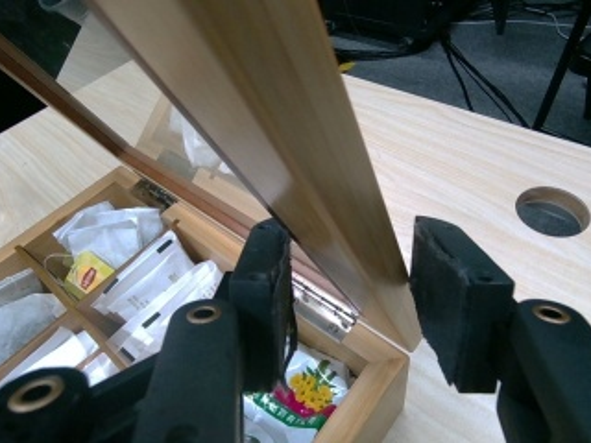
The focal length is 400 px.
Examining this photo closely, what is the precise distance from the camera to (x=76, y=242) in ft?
0.802

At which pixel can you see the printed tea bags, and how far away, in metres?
(300, 392), 0.178 metres

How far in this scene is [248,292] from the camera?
0.071 metres

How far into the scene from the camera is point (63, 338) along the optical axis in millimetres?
211

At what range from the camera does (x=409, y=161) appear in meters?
0.347

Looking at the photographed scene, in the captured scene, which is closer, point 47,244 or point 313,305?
point 313,305

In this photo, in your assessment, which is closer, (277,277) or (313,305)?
(277,277)

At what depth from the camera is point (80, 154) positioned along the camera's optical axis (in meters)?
0.436

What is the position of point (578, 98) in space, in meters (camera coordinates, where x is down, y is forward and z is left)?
(-0.423, 1.320, -0.976)

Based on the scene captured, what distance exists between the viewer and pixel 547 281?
0.253 m

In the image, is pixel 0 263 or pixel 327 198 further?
pixel 0 263

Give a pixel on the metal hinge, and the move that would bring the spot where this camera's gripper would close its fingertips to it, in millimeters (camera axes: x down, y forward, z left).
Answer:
[324,309], offset (35, 76, 1)

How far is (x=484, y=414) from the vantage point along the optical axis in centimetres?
21.1

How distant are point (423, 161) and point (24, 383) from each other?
33.2cm

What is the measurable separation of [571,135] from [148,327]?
56.17 inches

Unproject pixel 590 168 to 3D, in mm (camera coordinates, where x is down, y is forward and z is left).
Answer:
(-42, 309, -238)

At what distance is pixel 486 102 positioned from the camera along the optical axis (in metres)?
1.381

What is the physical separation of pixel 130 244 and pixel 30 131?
33.9 cm

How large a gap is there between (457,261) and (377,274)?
20 millimetres
